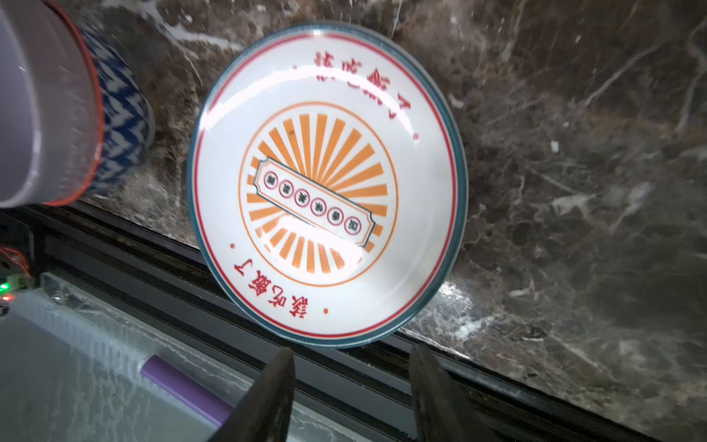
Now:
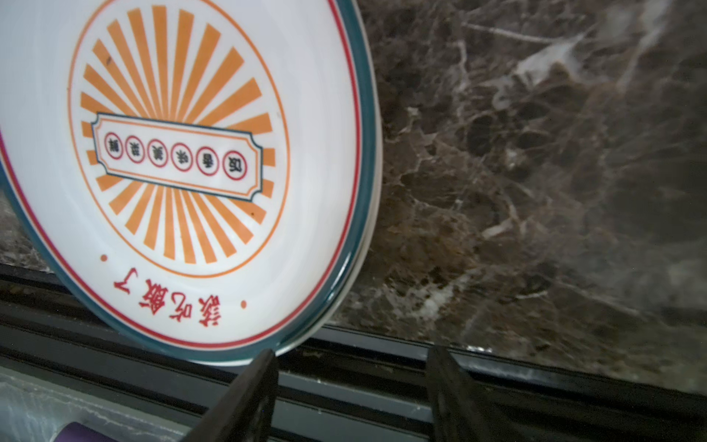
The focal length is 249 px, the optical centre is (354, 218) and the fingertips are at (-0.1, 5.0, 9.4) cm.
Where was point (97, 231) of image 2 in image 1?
[234, 226]
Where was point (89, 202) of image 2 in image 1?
[235, 206]
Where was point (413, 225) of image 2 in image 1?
[465, 276]
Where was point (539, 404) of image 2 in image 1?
[518, 414]
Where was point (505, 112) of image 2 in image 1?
[540, 224]
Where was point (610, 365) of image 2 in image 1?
[573, 395]
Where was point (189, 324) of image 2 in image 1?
[281, 310]
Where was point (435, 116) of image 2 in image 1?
[495, 214]
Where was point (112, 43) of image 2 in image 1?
[299, 125]
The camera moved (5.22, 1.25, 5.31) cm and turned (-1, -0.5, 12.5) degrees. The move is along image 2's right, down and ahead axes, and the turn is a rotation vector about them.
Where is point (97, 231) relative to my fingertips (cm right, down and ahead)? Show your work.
In image 1: (234, 226)
Lens distortion: small
Corrected for the turn = (234, 226) rotated by (1, 0.5, -12.5) degrees = (241, 247)
Shift in x = 241 - 97 = 144 px
Pixels from centre = 241 - 354 = -113 px
Depth = (focal length * move right - pixels from centre * move ahead) / shift = (249 * 5.22 - (-113) * 5.31) / 144 = (1299.78 - (-600.03)) / 144 = 1899.81 / 144 = 13.2 cm
Right of the camera = (x - centre x) * depth / focal length = (97 - 354) * 13.2 / 249 = -13.6 cm
Down from the camera = (y - centre y) * depth / focal length = (231 - 218) * 13.2 / 249 = 0.7 cm
Offset = (right, down, depth) - fingertips = (-13.6, 0.7, 13.2) - (-0.1, 5.0, 9.4) = (-13.5, -4.3, 3.8) cm
Is that point where the fingertips would close? no
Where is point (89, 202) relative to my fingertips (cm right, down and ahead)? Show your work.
In image 1: (235, 206)
Lens distortion: small
Corrected for the turn = (235, 206) rotated by (1, 0.5, -12.5) degrees = (237, 227)
Shift in x = 237 - 89 = 148 px
Pixels from centre = 237 - 354 = -117 px
Depth = (focal length * move right - pixels from centre * move ahead) / shift = (249 * 5.22 - (-117) * 5.31) / 148 = (1299.78 - (-621.27)) / 148 = 1921.05 / 148 = 13.0 cm
Right of the camera = (x - centre x) * depth / focal length = (89 - 354) * 13.0 / 249 = -13.8 cm
Down from the camera = (y - centre y) * depth / focal length = (202 - 218) * 13.0 / 249 = -0.8 cm
Offset = (right, down, depth) - fingertips = (-13.8, -0.8, 13.0) - (-0.1, 5.0, 9.4) = (-13.7, -5.8, 3.6) cm
Is that point where the fingertips would close? no
